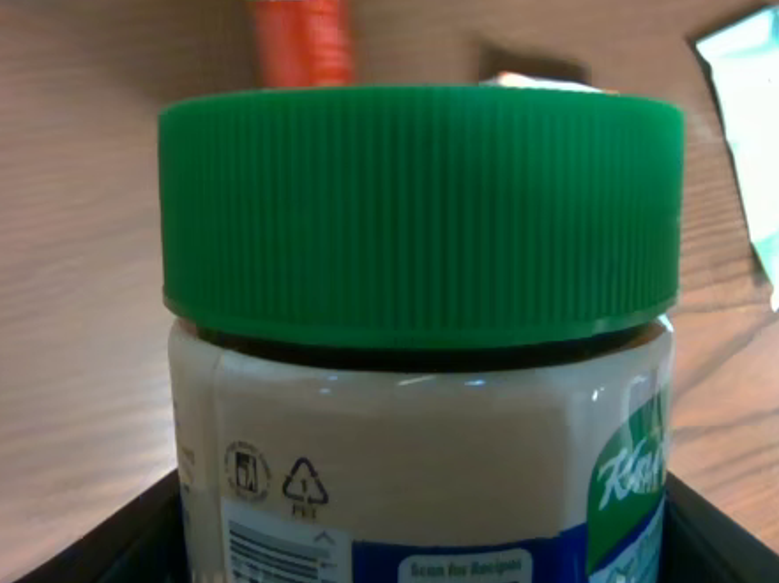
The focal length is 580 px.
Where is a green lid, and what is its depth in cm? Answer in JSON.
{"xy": [412, 218], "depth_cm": 5.4}
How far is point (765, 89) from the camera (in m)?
0.274
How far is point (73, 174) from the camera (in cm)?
20.0
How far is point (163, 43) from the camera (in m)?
0.201
